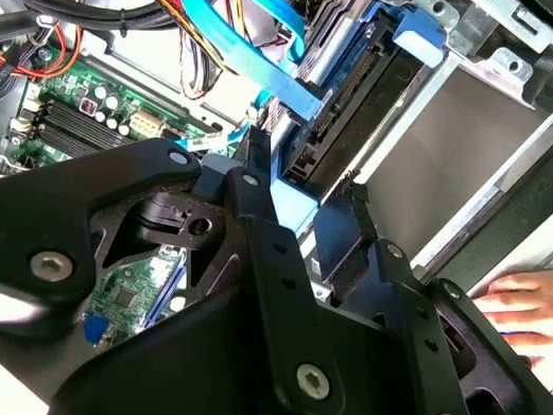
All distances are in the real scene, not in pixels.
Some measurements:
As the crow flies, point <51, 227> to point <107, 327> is 0.380 m.
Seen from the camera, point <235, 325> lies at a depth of 0.076 m.
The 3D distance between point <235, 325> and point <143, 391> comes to 0.021 m.
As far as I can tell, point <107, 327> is 0.410 m from the camera.
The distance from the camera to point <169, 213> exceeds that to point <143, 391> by 0.044 m.
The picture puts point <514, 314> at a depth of 0.370 m.
